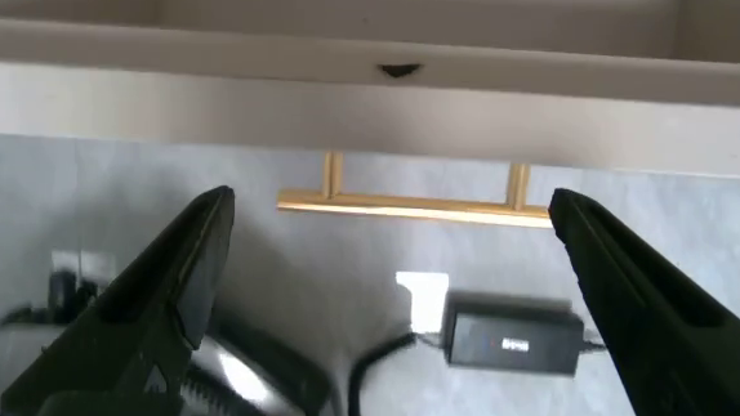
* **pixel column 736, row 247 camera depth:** 671 mm.
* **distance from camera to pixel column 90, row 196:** 663 mm.
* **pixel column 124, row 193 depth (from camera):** 662 mm.
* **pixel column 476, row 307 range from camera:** 675 mm.
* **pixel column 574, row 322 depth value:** 657 mm.
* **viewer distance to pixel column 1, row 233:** 669 mm.
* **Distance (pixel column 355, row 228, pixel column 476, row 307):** 233 mm.
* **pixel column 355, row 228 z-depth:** 668 mm.
